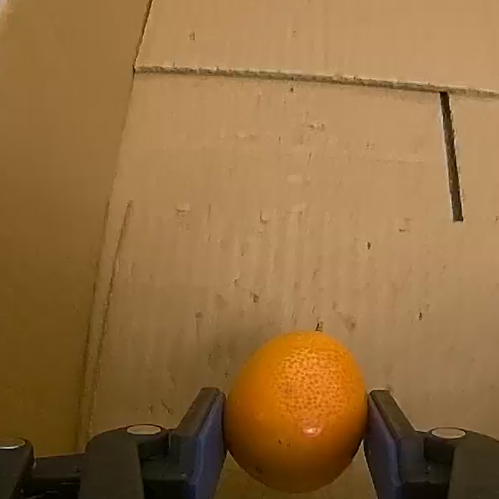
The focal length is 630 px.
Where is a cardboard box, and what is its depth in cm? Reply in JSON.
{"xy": [458, 69], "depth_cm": 26.6}
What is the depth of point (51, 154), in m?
0.180
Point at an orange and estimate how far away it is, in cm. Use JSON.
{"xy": [295, 417], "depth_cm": 13.0}
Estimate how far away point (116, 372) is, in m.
0.205
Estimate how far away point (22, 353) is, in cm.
16.0
